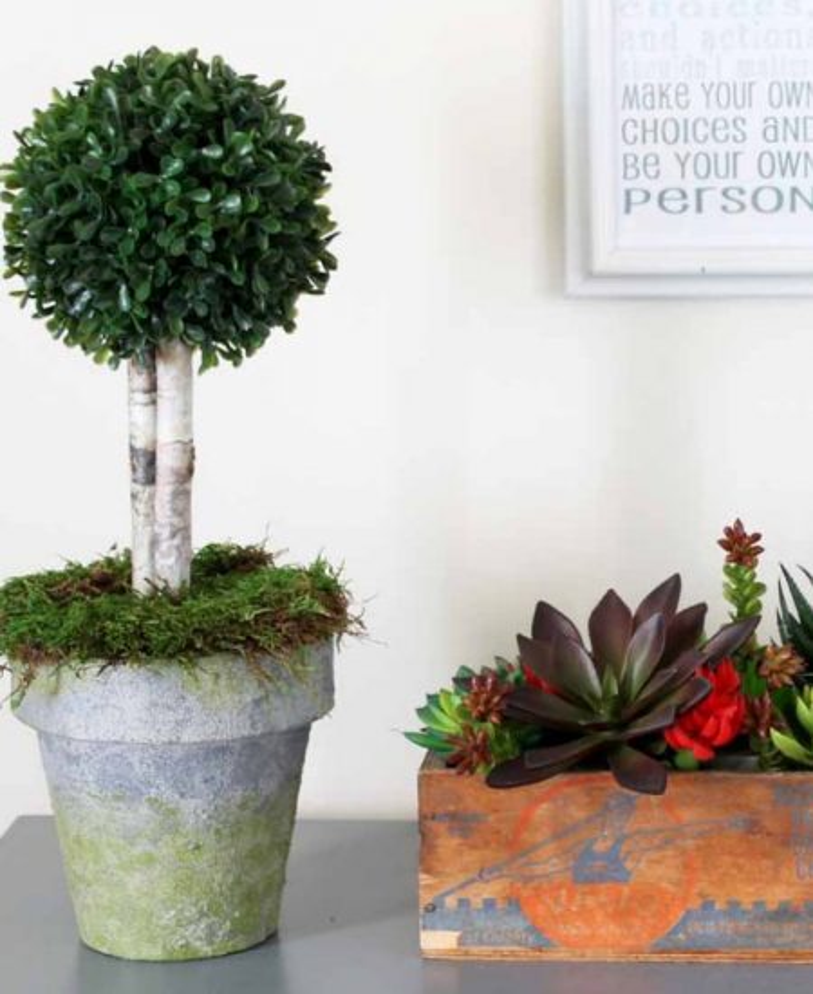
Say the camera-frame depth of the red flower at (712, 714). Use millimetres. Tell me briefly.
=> Depth: 1196 millimetres.
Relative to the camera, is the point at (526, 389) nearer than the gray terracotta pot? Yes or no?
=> no
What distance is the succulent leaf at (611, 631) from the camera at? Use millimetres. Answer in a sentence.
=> The succulent leaf at (611, 631) sits about 1237 millimetres away.
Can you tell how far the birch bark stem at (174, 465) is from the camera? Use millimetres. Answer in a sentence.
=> I'd say 1221 millimetres.
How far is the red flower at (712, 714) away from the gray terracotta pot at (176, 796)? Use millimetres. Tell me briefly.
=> Straight line: 253 millimetres.
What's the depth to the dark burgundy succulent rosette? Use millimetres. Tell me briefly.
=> Depth: 1214 millimetres.
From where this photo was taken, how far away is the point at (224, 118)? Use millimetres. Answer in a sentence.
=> Its depth is about 1178 millimetres.
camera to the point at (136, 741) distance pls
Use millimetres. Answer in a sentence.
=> The depth is 1181 millimetres.
